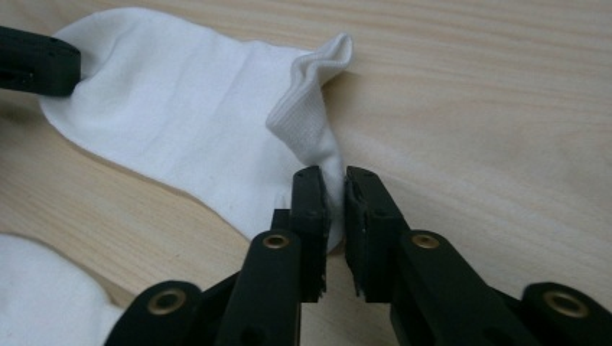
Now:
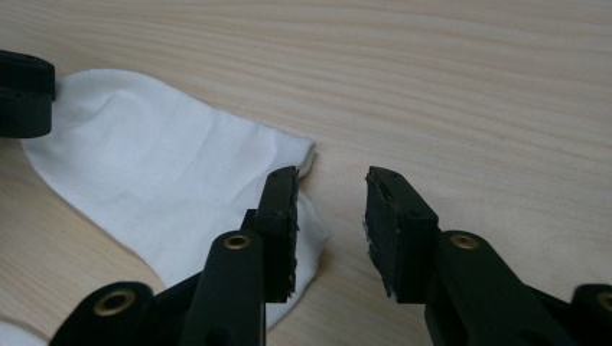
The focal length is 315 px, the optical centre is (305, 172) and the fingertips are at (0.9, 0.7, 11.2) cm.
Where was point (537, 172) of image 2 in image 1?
[554, 70]
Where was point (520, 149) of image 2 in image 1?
[537, 49]
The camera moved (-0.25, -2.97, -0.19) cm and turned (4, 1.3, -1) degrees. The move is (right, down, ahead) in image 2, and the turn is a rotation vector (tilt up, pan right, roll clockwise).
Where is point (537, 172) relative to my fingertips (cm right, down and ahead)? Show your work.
Same point in image 1: (554, 70)
Lens distortion: small
Without the rotation = (554, 70) rotated by (-4, -1.3, 1) degrees = (539, 99)
Parallax in y = 99 - 172 = -73 px
Pixels from centre = 99 - 172 = -73 px
Depth = (focal length * move down - pixels from centre * move ahead) / parallax = (315 * (-2.97) - (-73) * (-0.19)) / (-73) = (-935.55 - 13.87) / (-73) = -949.42 / (-73) = 13.0 cm
Right of the camera = (x - centre x) * depth / focal length = (537 - 305) * 13.0 / 315 = 9.6 cm
Down from the camera = (y - centre y) * depth / focal length = (172 - 172) * 13.0 / 315 = 0.0 cm
Offset = (right, down, depth) - fingertips = (9.6, 0.0, 13.0) - (0.9, 0.7, 11.2) = (8.7, -0.7, 1.8) cm
Would closing now pinch that exact spot? no
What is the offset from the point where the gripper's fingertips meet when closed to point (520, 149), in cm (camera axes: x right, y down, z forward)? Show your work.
Same point in image 1: (537, 49)
Lens distortion: small
Without the rotation = (537, 49) rotated by (-4, -1.3, 1) degrees = (523, 79)
Parallax in y = 79 - 149 = -70 px
Pixels from centre = 79 - 172 = -93 px
Depth = (focal length * move down - pixels from centre * move ahead) / parallax = (315 * (-2.97) - (-93) * (-0.19)) / (-70) = (-935.55 - 17.67) / (-70) = -953.22 / (-70) = 13.6 cm
Right of the camera = (x - centre x) * depth / focal length = (520 - 305) * 13.6 / 315 = 9.3 cm
Down from the camera = (y - centre y) * depth / focal length = (149 - 172) * 13.6 / 315 = -1.0 cm
Offset = (right, down, depth) - fingertips = (9.3, -1.0, 13.6) - (0.9, 0.7, 11.2) = (8.4, -1.7, 2.4) cm
Would closing now pinch that exact spot? no
